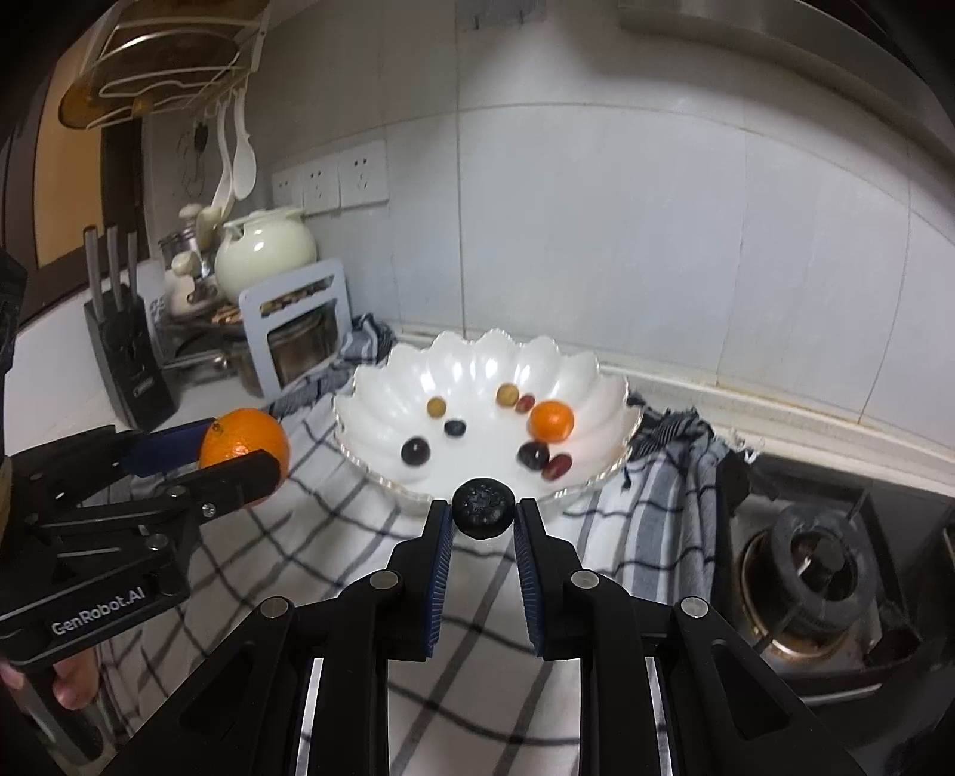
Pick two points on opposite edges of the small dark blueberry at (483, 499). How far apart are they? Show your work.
Physical size ≈ 2.2 cm
Edges: (483, 478), (483, 539)
Size in pixels = 539 − 478 = 61 px
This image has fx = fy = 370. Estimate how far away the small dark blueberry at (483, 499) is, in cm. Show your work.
Depth = focal length × physical size / size in pixels = 370 × 2.2 / 61 = 13.3 cm
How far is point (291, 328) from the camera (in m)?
0.45
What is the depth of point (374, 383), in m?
0.39
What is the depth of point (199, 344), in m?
0.56
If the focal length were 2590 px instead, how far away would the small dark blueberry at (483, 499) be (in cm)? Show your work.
Depth = focal length × physical size / size in pixels = 2590 × 2.2 / 61 = 93.4 cm
